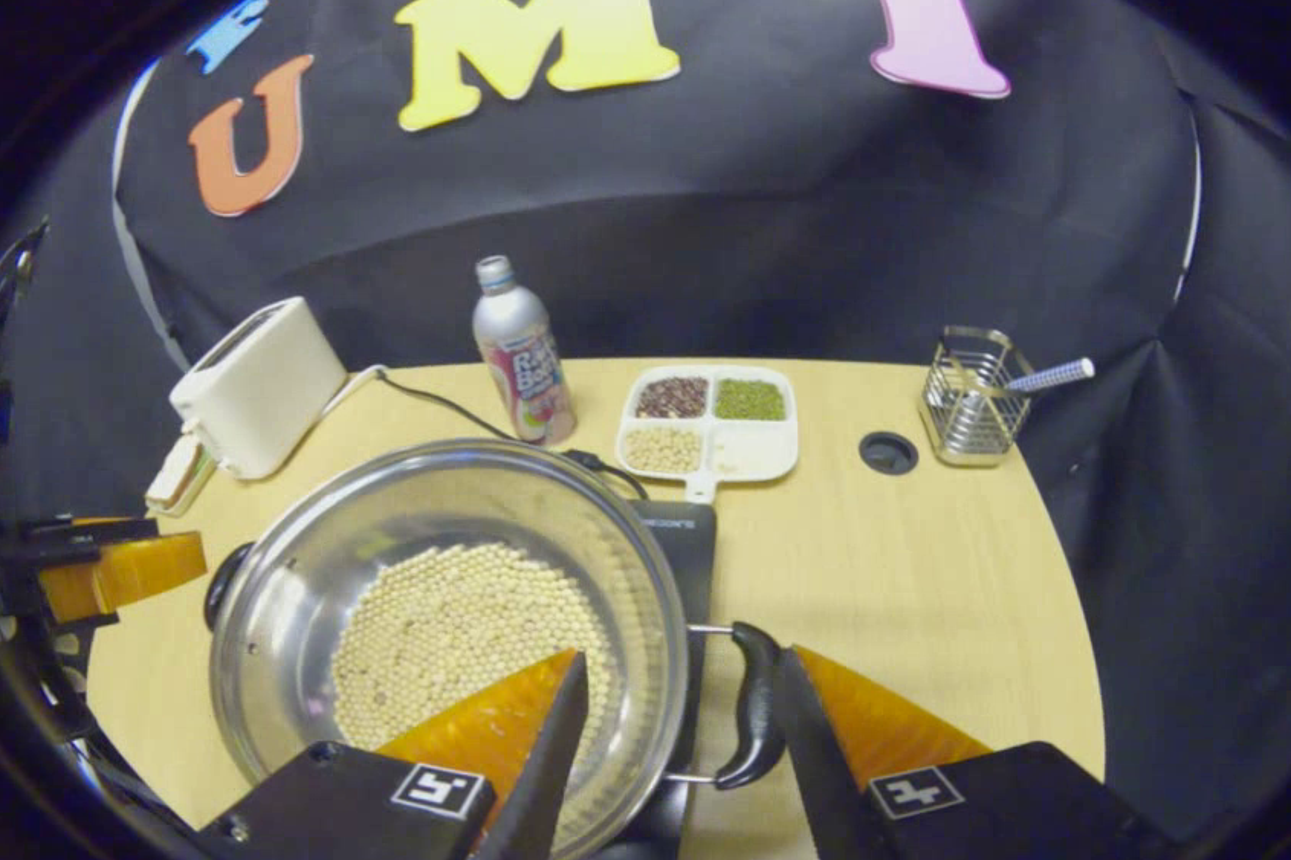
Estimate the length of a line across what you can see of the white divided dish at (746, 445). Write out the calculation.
Actual span ≈ 16.2 cm
Edge pixels: (617, 433), (796, 433)
Apparent span = 796 - 617 = 179 px
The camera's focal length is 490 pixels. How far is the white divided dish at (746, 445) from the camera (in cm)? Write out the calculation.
Distance from the camera = focal length · actual span / apparent span = 490 · 16.2 / 179 = 44.3 cm
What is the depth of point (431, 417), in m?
0.52
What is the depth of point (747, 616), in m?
0.31
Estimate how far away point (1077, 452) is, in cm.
64.1
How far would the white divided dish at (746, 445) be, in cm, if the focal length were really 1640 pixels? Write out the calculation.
Distance from the camera = focal length · actual span / apparent span = 1640 · 16.2 / 179 = 148.4 cm
